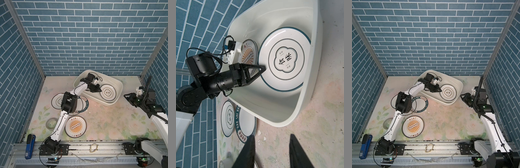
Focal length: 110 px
Is the gripper pointing at the quatrefoil emblem at x=285, y=60 tightly enough, meaning within 30mm?
[a] No [b] Yes

[a]

